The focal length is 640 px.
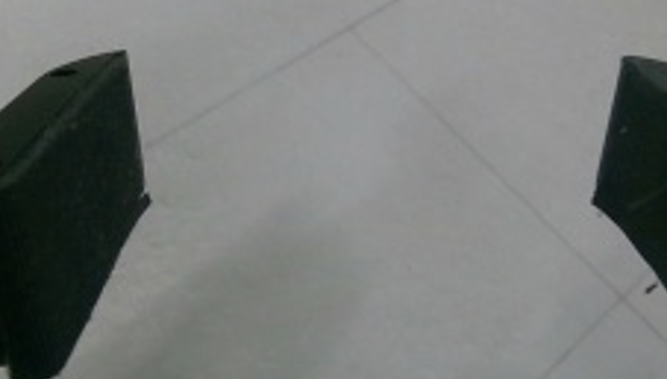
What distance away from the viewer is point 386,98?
160 mm

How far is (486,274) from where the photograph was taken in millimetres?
141

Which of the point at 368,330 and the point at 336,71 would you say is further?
the point at 336,71

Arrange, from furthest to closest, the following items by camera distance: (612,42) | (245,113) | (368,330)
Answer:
1. (612,42)
2. (245,113)
3. (368,330)

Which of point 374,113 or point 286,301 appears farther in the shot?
point 374,113

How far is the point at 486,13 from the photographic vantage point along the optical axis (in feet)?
0.58

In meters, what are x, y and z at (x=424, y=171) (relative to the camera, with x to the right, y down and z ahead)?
(0.022, -0.004, 0.152)

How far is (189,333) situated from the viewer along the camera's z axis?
0.427ft

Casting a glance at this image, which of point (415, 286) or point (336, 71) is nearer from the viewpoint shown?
point (415, 286)

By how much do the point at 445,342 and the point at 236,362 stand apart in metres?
0.04

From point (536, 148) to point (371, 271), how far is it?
0.05 meters

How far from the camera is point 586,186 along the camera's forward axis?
0.504 feet

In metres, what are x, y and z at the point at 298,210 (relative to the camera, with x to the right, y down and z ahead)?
(-0.008, 0.004, 0.144)

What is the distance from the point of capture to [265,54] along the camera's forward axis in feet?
0.54

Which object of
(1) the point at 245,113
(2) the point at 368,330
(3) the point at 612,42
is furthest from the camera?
(3) the point at 612,42

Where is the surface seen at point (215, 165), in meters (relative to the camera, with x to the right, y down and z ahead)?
(-0.027, -0.006, 0.148)

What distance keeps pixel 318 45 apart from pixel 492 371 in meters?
0.09

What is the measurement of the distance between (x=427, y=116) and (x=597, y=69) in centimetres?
5.1

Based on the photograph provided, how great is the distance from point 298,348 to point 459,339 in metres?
0.03

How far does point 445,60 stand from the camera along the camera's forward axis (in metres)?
0.17

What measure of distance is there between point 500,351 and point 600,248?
0.116 feet

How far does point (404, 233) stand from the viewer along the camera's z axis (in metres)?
0.14

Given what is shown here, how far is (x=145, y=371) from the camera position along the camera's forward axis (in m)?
0.13
